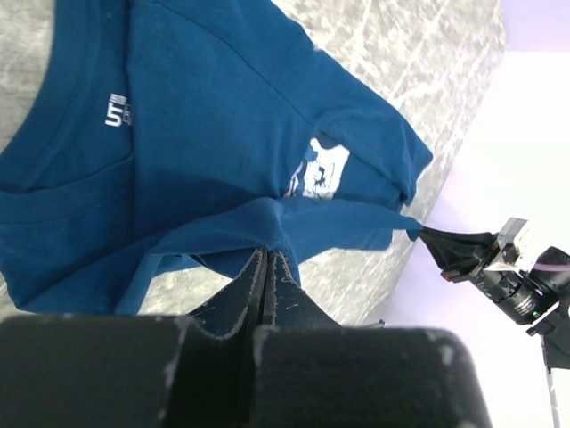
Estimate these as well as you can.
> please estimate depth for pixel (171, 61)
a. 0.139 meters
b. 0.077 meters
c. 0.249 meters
c
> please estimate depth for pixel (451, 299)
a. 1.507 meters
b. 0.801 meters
b
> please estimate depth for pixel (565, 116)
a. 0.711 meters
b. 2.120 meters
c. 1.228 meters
a
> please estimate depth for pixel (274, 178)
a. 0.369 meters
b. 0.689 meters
a
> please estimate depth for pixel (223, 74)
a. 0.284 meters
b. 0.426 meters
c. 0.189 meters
a
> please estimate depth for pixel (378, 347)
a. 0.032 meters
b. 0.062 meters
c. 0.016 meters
a
